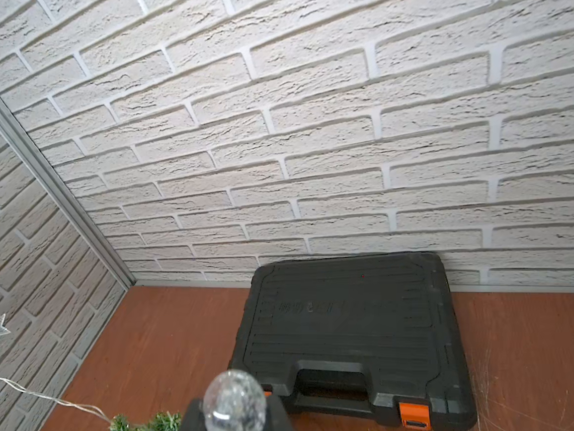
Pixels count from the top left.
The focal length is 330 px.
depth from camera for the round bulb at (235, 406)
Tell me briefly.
8.9 centimeters from the camera.
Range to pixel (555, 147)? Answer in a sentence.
The camera is 50.4 centimeters from pixel (555, 147).
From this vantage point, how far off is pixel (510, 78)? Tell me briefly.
46.1 centimeters or so.
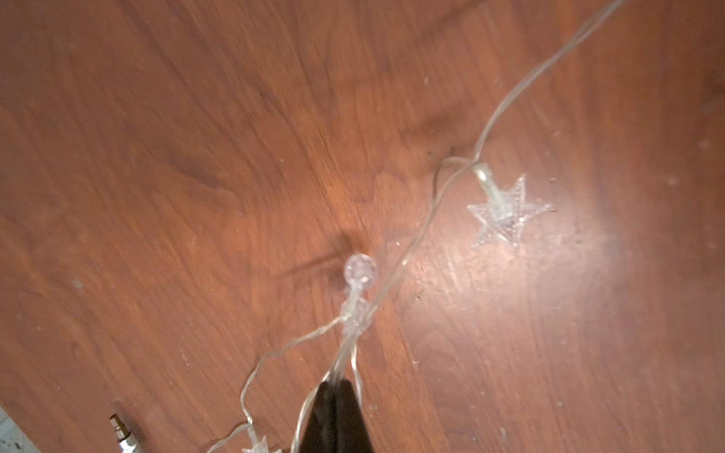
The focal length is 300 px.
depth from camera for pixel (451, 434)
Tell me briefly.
20.7 centimeters from the camera.
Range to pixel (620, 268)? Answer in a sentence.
The camera is 16.0 centimeters from pixel (620, 268).
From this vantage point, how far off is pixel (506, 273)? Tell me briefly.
16.5 centimeters or so.
